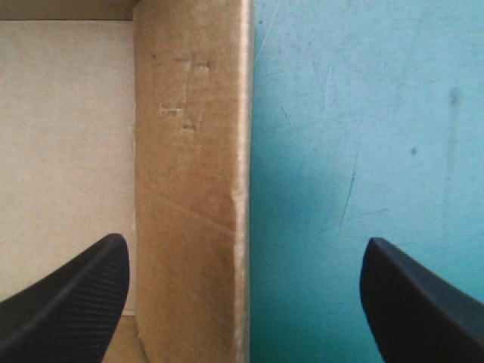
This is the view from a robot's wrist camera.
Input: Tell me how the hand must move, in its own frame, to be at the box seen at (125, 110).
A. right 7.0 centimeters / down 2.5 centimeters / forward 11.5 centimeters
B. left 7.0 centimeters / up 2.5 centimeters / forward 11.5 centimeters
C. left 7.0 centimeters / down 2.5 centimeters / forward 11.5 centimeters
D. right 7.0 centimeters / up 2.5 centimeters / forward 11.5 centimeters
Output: B
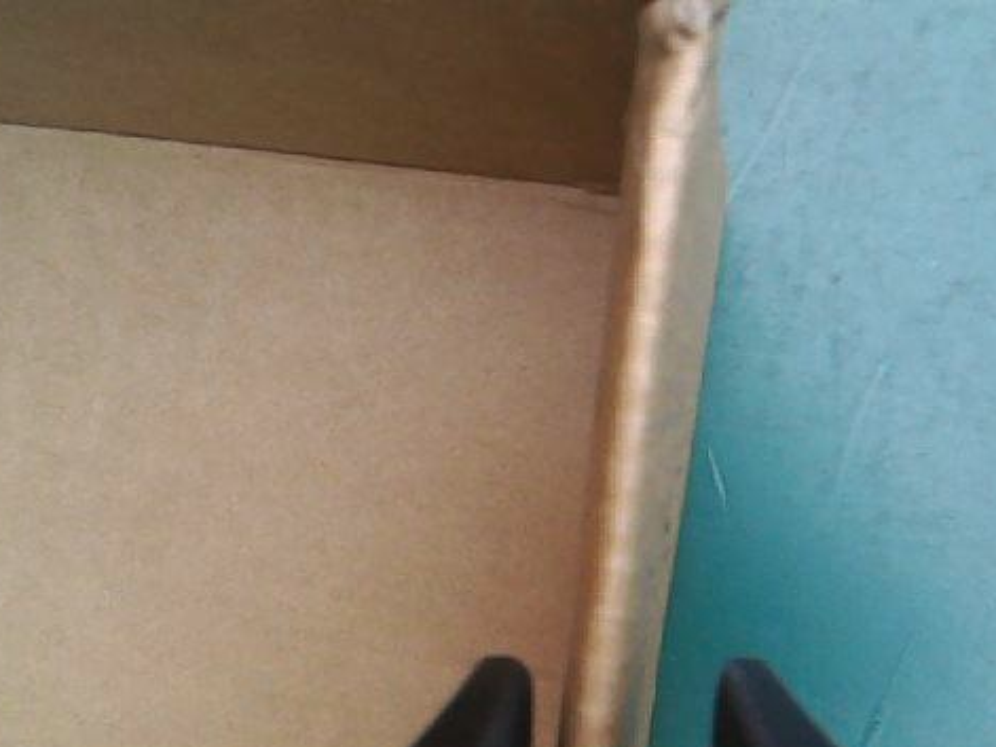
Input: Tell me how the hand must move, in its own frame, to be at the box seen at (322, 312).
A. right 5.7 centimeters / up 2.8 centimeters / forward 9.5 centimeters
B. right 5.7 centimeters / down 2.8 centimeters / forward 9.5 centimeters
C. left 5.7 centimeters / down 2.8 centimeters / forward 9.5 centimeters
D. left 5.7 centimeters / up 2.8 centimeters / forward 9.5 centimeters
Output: D
